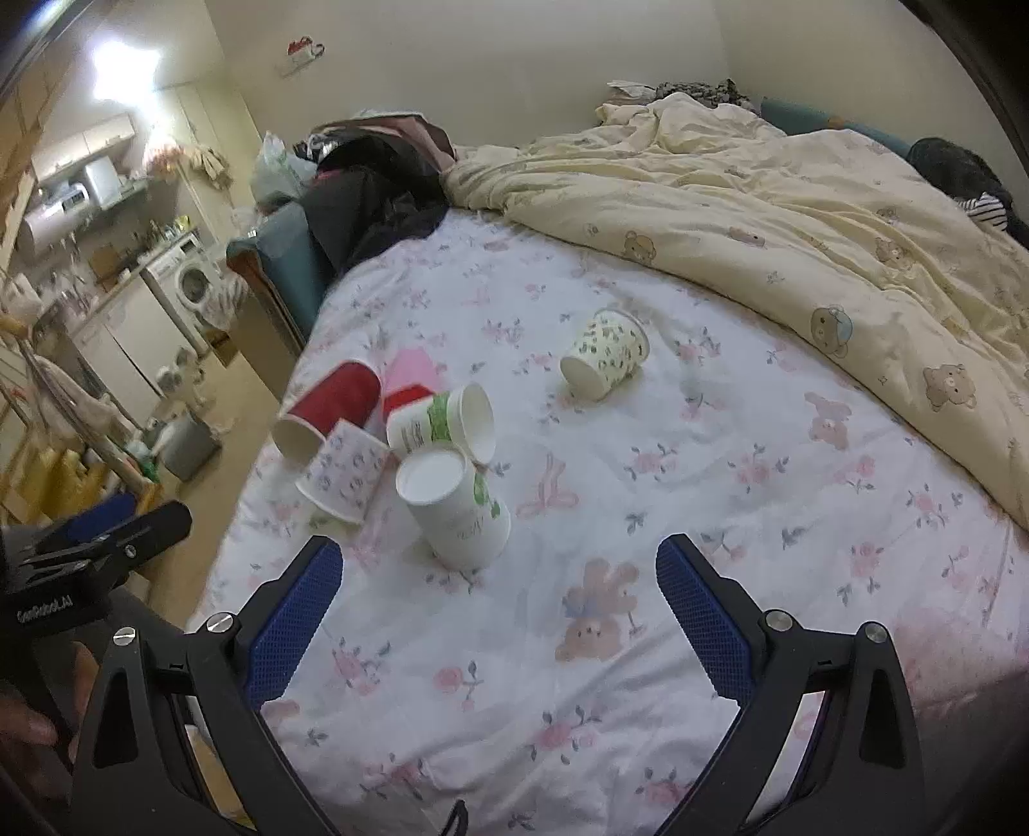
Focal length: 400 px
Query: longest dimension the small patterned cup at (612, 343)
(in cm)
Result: 9.4
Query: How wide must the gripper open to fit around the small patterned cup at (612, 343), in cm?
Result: 5.9
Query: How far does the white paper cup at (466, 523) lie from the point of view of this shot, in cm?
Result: 26.7
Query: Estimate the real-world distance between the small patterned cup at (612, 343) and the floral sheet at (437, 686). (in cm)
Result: 32.2
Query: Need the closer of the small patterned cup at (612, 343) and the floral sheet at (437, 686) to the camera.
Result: floral sheet
